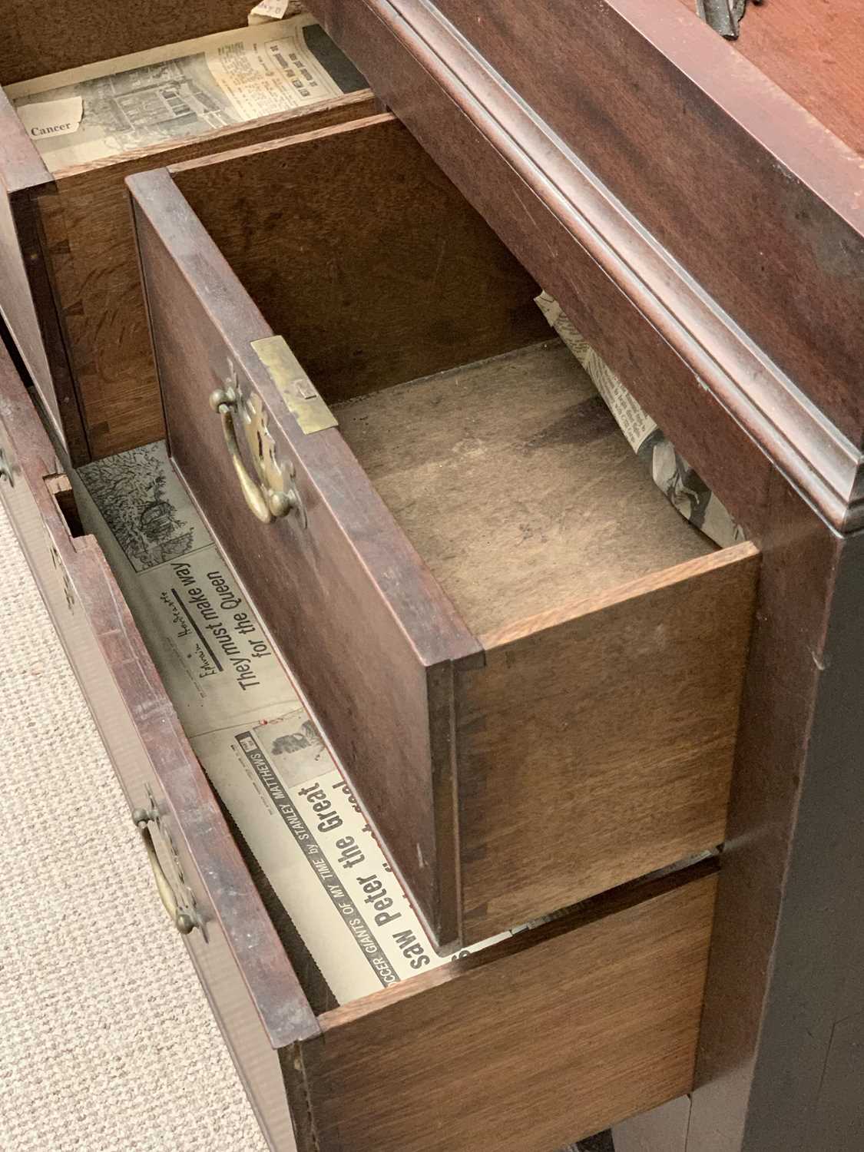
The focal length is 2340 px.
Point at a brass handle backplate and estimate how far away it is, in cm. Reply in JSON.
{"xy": [262, 453], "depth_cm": 125.9}
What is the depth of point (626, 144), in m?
1.127
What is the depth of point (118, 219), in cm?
146.1
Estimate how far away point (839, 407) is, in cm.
103.6
